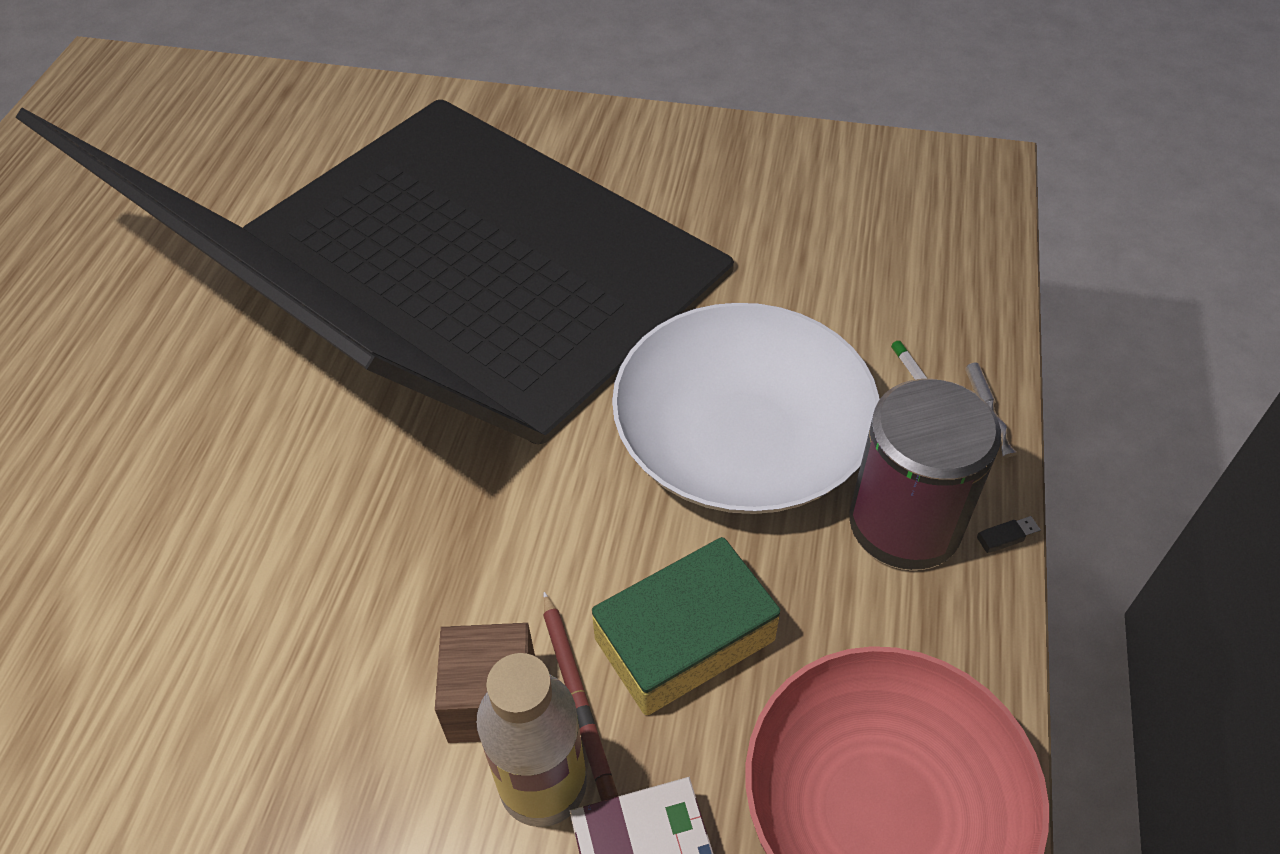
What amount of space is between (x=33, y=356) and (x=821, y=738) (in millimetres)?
641

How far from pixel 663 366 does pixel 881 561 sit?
207 mm

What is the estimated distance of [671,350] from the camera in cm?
79.0

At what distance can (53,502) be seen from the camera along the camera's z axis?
0.747m

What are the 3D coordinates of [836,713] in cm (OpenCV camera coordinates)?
(11.3, 16.5, 63.2)

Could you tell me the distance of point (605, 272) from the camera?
0.857 metres

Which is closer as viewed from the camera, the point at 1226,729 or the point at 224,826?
the point at 224,826

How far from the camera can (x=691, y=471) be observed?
74.9cm

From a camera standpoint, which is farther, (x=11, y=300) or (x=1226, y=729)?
(x=1226, y=729)

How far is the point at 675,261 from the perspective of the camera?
2.833 ft

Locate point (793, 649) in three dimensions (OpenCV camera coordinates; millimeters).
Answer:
(94, 136, 672)

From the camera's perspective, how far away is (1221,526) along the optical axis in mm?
1252

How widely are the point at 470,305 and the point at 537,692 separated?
39.8cm

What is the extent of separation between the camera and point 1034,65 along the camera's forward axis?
7.656ft

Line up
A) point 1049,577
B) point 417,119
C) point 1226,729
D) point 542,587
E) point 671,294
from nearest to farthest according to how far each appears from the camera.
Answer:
point 542,587
point 671,294
point 417,119
point 1226,729
point 1049,577

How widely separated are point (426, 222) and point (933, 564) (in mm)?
483

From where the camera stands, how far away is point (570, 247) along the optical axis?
34.46 inches
